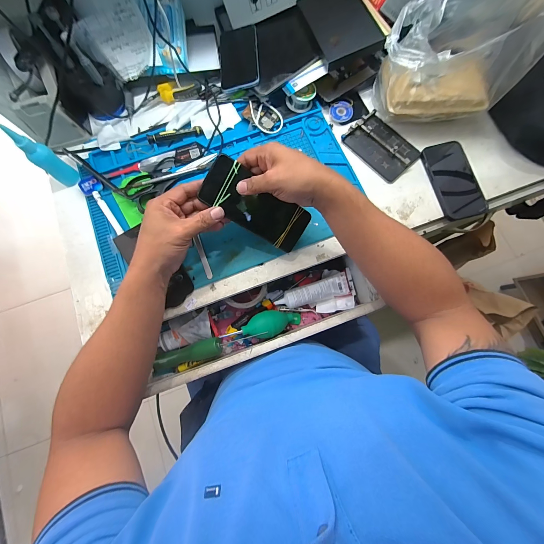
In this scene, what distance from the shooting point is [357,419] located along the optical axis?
9.83 inches

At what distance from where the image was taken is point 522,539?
144mm

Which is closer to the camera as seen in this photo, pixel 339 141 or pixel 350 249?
pixel 350 249

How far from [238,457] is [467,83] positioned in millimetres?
628

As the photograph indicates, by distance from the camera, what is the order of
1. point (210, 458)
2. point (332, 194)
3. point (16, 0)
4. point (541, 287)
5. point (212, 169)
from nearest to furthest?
point (210, 458), point (332, 194), point (212, 169), point (16, 0), point (541, 287)

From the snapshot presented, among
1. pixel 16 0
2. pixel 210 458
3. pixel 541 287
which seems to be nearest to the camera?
pixel 210 458

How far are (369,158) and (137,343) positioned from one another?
500mm

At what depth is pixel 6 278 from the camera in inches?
47.19

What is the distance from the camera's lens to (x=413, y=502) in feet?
0.550

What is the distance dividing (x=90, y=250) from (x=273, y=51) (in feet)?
1.864

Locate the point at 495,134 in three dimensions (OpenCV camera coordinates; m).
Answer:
(0.437, -0.268, 0.485)

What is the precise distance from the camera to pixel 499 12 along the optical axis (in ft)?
1.161

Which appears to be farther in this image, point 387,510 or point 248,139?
point 248,139

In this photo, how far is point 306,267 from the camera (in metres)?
0.433

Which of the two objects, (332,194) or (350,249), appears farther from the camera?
(350,249)

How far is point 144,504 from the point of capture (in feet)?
0.737

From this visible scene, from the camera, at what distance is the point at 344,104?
1.604ft

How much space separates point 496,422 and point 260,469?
0.658 ft

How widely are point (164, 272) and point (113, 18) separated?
1.525 ft

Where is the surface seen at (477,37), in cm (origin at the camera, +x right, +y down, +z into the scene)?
(33.0, -37.8, 40.0)

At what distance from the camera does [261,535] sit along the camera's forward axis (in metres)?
0.174

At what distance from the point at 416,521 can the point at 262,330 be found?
318 millimetres

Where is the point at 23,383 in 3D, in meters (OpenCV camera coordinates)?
(-1.138, 0.511, 1.138)
